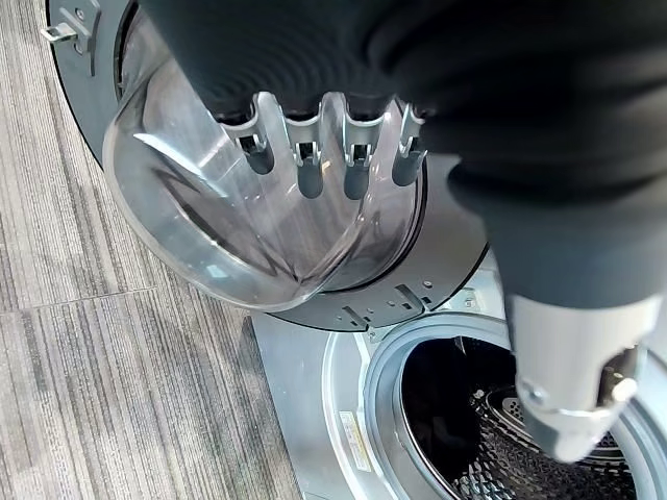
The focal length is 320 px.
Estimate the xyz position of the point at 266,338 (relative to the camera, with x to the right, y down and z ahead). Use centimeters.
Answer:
(-14.2, 13.2, 61.4)

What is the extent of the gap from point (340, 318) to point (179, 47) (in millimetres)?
366

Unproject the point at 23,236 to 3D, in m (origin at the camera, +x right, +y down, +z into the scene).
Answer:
(-0.482, -0.048, 0.490)

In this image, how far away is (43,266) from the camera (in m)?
0.495

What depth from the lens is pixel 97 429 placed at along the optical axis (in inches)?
18.95

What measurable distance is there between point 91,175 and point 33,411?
0.390 metres

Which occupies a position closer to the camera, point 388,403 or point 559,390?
point 559,390

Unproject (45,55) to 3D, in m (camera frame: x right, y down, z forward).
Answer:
(-0.542, -0.390, 0.585)

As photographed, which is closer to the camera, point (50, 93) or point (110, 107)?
point (110, 107)

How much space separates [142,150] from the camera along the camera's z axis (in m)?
0.278

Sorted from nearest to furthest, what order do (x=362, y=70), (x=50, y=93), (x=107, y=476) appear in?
(x=362, y=70) → (x=107, y=476) → (x=50, y=93)

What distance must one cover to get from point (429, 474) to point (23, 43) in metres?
0.989

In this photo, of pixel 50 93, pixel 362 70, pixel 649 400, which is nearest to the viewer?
pixel 362 70

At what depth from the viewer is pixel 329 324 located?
1.415ft

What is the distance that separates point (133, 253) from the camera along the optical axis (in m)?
0.586

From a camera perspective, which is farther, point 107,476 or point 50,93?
point 50,93

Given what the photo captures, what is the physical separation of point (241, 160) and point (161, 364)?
0.430m

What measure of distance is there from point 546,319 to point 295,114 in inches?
3.49

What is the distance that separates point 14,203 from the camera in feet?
1.618

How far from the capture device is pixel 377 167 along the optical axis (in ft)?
0.869

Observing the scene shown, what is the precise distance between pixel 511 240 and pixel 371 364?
42.3 cm

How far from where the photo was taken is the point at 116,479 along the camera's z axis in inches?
18.80

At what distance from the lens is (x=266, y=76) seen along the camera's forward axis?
2.87 inches
